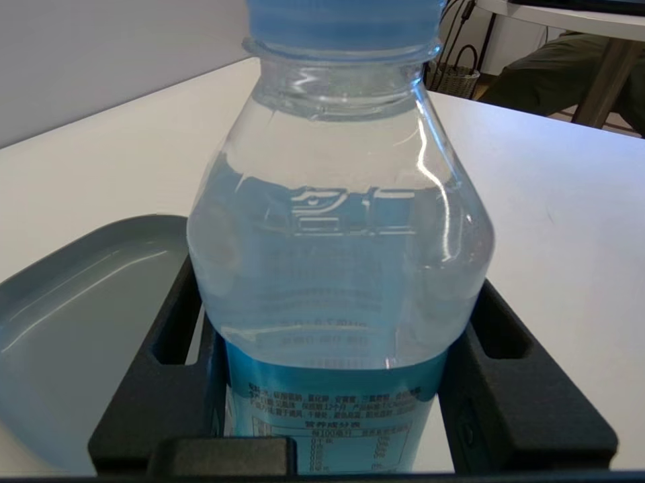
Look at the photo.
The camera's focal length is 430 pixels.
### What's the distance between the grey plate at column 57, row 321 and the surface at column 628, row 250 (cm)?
35.2 cm

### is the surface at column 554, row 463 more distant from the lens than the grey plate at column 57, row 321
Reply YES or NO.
NO

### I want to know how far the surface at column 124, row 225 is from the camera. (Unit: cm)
25.2 cm

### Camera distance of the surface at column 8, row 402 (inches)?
6.8 in

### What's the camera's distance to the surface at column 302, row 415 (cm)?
7.9 cm

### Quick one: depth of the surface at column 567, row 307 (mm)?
254 mm

